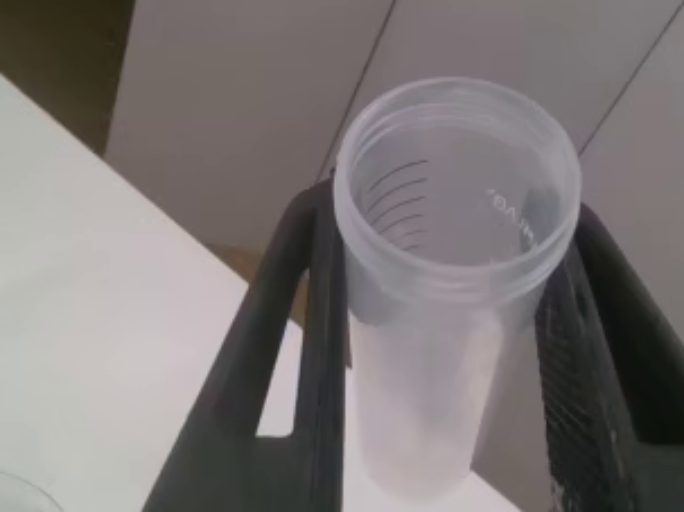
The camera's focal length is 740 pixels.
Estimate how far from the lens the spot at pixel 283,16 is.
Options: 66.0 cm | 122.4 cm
122.4 cm

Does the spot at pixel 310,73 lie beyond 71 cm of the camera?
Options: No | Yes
Yes

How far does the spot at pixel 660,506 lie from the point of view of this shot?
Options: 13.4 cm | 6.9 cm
6.9 cm

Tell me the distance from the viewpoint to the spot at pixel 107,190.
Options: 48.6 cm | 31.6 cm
48.6 cm

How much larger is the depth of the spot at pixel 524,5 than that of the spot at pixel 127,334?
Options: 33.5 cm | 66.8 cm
66.8 cm

